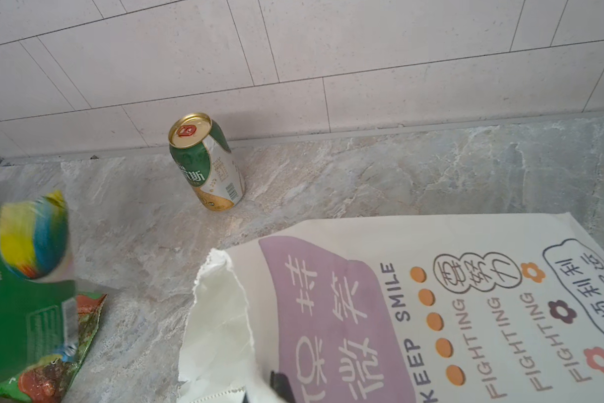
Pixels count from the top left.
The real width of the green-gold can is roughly 0.060 metres.
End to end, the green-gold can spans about 0.120 metres.
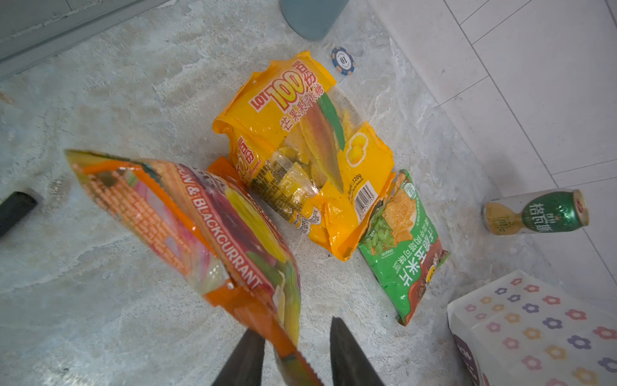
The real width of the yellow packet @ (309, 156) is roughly 0.173 metres.
